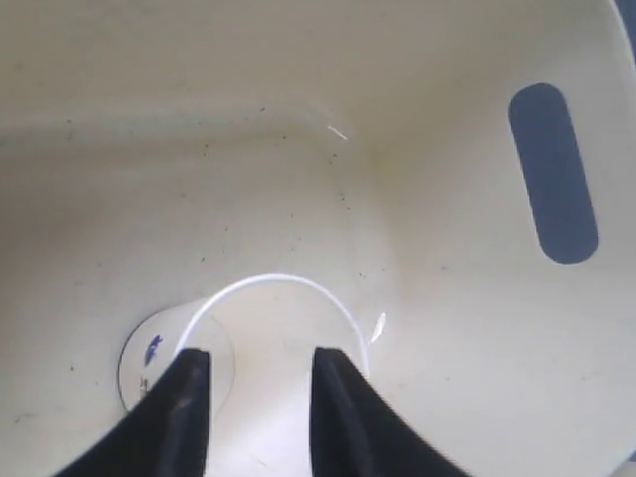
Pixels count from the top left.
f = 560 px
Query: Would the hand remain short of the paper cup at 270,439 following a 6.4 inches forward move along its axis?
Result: No.
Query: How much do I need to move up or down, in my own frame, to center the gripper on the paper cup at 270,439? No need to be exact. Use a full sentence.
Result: Measured in the wrist cam image, the paper cup at 270,439's vertical distance from the end effector's aim line is 3 inches down.
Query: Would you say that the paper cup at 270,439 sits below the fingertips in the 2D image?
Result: Yes.
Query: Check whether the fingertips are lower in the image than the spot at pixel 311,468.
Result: No.
